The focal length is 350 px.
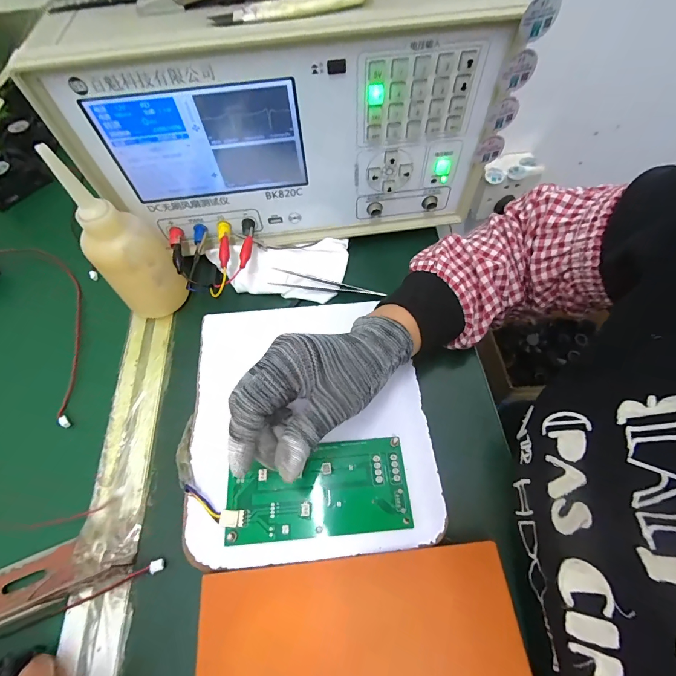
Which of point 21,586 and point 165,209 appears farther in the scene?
point 165,209

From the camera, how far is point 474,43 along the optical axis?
0.246 meters

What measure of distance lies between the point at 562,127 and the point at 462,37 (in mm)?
388

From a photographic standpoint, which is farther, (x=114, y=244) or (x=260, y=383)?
(x=114, y=244)

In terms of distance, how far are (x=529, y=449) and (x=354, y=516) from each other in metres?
0.132

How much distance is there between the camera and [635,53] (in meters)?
0.416

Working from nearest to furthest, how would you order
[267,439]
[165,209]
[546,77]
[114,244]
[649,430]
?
[649,430]
[267,439]
[114,244]
[165,209]
[546,77]

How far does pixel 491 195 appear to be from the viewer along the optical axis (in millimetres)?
541

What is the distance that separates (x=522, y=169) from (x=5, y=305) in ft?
2.423

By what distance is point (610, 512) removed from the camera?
0.585 feet

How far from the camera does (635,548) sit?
168 millimetres

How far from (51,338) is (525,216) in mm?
608

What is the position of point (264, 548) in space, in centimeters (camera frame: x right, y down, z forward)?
(-5.2, 14.8, 24.3)

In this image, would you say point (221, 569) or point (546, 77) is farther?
point (546, 77)

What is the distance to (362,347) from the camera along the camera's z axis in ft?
0.805

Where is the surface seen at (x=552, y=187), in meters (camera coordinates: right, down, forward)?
(0.196, -0.137, 0.315)

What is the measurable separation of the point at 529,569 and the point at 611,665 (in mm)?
62

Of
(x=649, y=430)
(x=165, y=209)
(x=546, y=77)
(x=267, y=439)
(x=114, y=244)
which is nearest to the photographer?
(x=649, y=430)

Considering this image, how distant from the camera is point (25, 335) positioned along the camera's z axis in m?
0.463

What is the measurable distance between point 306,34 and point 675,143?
2.027 feet

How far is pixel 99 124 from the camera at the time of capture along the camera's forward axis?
266mm

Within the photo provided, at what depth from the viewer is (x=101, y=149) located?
28.1cm

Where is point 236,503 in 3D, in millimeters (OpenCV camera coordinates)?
(-75, 122, 255)
